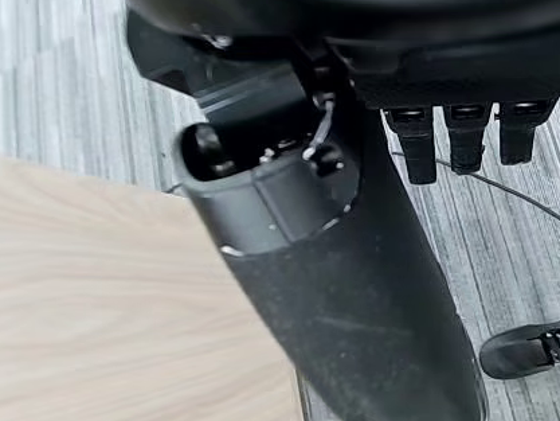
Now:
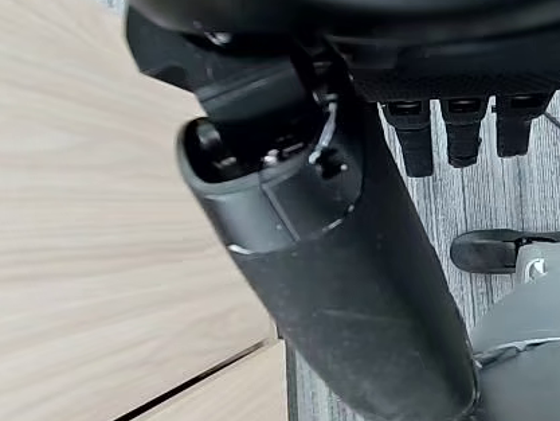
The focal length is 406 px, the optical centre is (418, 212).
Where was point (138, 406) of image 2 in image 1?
out of view
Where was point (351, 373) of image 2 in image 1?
on the gripper
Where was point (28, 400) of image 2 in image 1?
out of view
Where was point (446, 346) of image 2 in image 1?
on the gripper
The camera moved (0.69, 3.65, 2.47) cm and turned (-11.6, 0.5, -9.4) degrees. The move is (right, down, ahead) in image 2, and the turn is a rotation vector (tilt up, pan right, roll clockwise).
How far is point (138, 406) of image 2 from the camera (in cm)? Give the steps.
In image 1: out of view, so can't triangulate
Depth by eye ≈ 41.2 cm
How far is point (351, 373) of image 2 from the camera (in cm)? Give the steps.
In image 1: it moves with the camera, so can't triangulate
Depth by eye ≈ 8.1 cm
